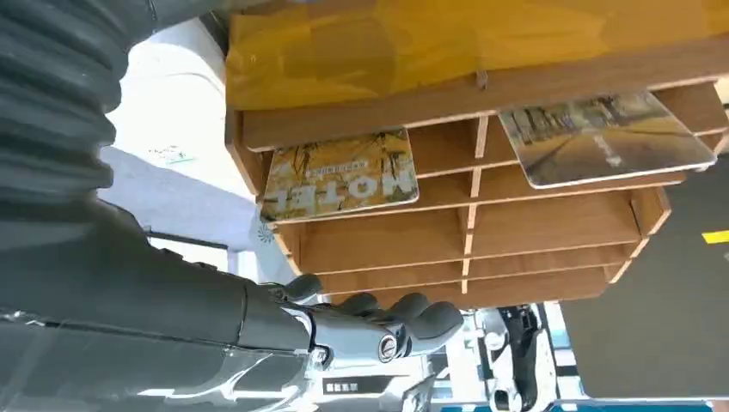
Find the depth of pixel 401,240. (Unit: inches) approximately 8.7 inches
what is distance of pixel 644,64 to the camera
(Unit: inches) approximately 5.3 inches
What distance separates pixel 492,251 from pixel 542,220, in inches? approximately 1.4 inches
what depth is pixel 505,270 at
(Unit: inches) approximately 9.1 inches
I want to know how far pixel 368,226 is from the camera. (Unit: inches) approximately 8.9 inches
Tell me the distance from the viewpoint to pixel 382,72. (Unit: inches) approximately 5.7 inches
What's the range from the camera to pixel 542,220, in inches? approximately 8.6 inches
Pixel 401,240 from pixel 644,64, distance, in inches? approximately 5.4 inches
